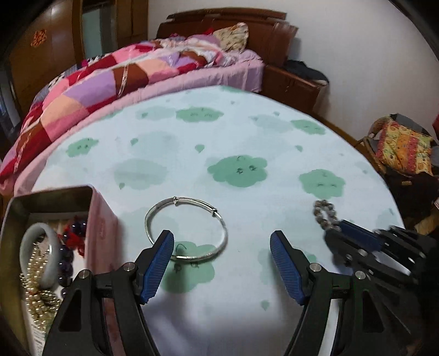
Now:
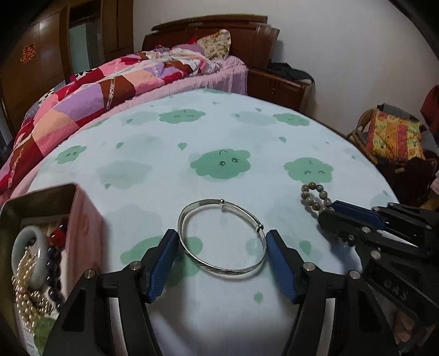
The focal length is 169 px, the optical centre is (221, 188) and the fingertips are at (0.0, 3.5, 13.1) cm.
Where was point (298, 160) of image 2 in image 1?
[313, 172]
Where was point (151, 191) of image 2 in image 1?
[167, 195]
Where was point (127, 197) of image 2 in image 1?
[142, 199]
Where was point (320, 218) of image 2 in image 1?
[326, 236]
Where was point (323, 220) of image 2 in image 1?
[329, 238]
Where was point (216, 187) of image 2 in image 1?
[233, 195]
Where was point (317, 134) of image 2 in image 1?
[332, 145]
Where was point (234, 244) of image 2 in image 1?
[247, 253]
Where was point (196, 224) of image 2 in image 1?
[212, 232]
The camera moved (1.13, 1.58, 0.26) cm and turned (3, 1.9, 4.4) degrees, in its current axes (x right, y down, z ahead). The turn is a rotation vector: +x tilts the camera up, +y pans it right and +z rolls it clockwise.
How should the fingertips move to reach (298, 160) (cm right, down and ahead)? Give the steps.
Same point in image 1: (313, 172)
Lens distortion: noticeable, but triangulation still works here
With the camera's turn undone = (313, 172) rotated by (-3, -1.9, -4.4) degrees = (304, 174)
Parallax in y = 174 - 160 = 14 px
Pixels from centre = 174 - 188 = -14 px
Depth = (focal length * move down - pixels from centre * move ahead) / parallax = (169 * 1.58 - (-14) * 0.26) / 14 = (267.02 - (-3.64)) / 14 = 270.66 / 14 = 19.3 cm
Right of the camera: about 9.7 cm
Down from the camera: about -3.5 cm
From the fingertips = (right, down, depth) - fingertips = (9.7, -3.5, 19.3) - (0.0, 3.5, 13.1) = (9.7, -7.0, 6.2) cm
Between the fingers? no
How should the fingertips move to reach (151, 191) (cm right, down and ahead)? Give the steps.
Same point in image 1: (167, 195)
Lens distortion: small
With the camera's turn undone = (167, 195) rotated by (-3, -1.9, -4.4) degrees = (162, 208)
Parallax in y = 208 - 191 = 17 px
Pixels from centre = 208 - 188 = 20 px
Depth = (focal length * move down - pixels from centre * move ahead) / parallax = (169 * 1.58 - 20 * 0.26) / 17 = (267.02 - 5.2) / 17 = 261.82 / 17 = 15.4 cm
Right of the camera: about -6.8 cm
Down from the camera: about 0.3 cm
From the fingertips = (right, down, depth) - fingertips = (-6.8, 0.3, 15.4) - (0.0, 3.5, 13.1) = (-6.8, -3.2, 2.3) cm
Between the fingers? no
